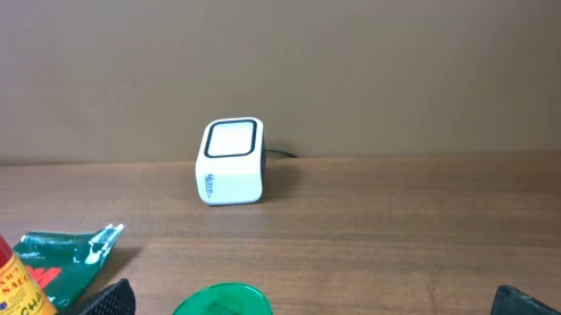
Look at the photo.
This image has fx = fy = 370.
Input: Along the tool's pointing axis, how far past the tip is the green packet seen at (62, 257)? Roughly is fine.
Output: 0.25 metres
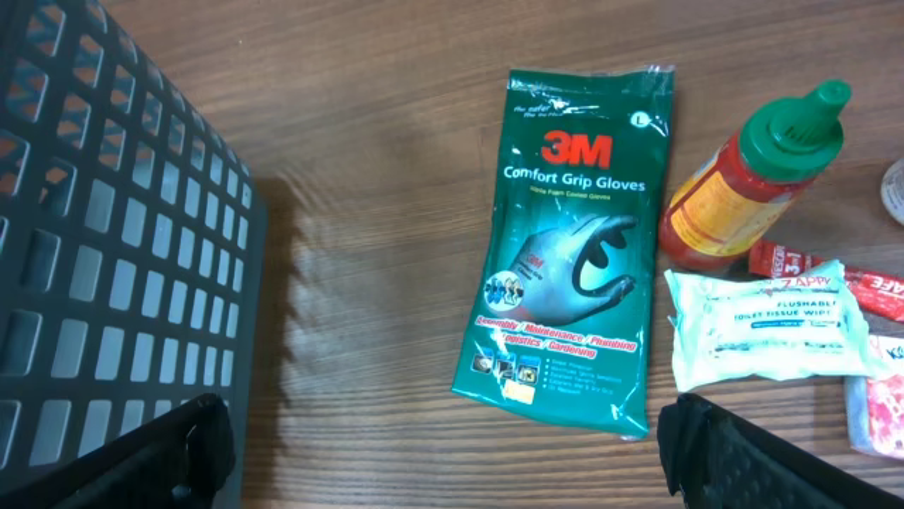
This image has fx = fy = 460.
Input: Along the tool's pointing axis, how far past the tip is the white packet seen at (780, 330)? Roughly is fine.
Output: 0.17 metres
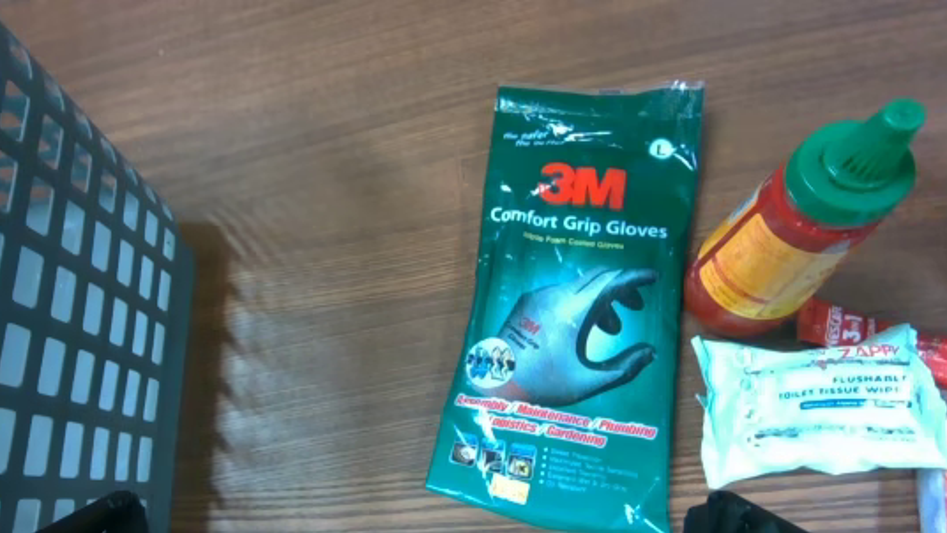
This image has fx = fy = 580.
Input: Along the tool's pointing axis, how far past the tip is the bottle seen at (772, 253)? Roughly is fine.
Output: 0.17 metres
